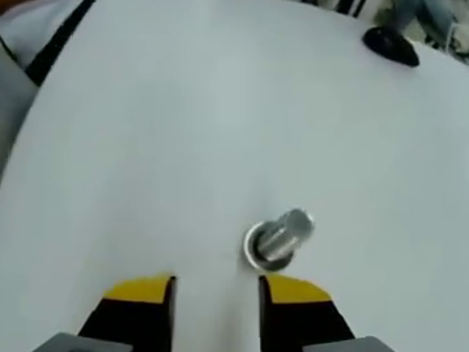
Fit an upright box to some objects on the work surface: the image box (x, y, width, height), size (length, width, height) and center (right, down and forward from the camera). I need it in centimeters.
1. silver metal bolt: [243, 209, 72, 63], [3.6, 2.9, 6.5], [2.6, 3.9, 16.8] cm

